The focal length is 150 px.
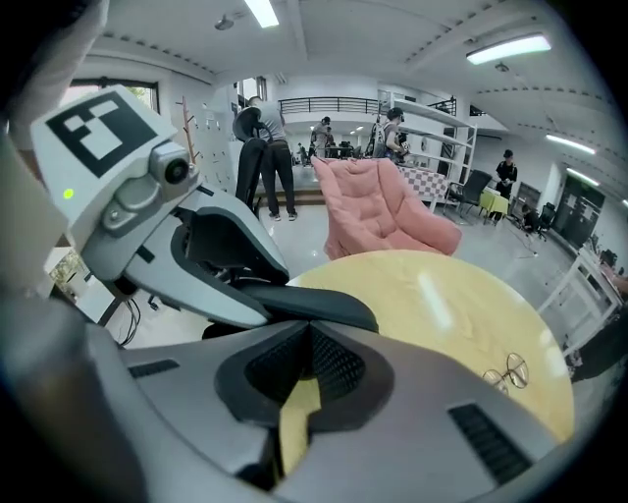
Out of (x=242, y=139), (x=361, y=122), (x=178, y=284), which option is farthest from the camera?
(x=361, y=122)

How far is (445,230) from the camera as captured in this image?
0.644 meters

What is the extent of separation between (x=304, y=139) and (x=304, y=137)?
0.154m

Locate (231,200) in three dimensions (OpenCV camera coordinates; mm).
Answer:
(-75, -44, 124)

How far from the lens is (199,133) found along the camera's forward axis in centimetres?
152.1

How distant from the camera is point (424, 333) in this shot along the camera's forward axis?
14.3 centimetres

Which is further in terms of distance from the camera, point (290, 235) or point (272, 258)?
point (290, 235)

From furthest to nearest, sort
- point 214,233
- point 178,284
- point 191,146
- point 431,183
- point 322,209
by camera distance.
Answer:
1. point 322,209
2. point 431,183
3. point 191,146
4. point 214,233
5. point 178,284

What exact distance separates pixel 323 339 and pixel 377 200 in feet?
3.261

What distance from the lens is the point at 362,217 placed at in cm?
87.8

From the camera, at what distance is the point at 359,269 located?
9.48 inches

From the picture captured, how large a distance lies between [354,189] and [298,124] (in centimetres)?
683.7

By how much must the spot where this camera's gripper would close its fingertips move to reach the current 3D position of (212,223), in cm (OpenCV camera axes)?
(-7.8, -7.4, 0.5)

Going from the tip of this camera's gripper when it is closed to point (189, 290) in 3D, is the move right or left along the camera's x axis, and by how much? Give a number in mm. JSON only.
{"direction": "left", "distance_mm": 66}

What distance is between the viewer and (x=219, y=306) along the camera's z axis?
0.254 feet

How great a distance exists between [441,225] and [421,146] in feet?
17.949

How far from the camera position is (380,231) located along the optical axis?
0.889 meters

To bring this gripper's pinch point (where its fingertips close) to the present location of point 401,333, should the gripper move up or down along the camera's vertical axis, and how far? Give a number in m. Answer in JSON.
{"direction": "down", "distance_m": 0.051}

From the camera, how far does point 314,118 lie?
5.448 meters

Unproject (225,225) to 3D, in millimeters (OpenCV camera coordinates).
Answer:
(-76, -20, 118)

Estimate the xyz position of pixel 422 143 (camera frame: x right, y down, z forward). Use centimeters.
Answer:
(377.1, -357.2, 369.5)

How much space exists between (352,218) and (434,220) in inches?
20.50

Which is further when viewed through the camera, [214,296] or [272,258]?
[272,258]

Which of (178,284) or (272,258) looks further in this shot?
(272,258)

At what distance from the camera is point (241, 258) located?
0.457 ft

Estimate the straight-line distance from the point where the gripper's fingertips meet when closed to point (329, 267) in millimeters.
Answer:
147

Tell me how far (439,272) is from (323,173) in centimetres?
69.5
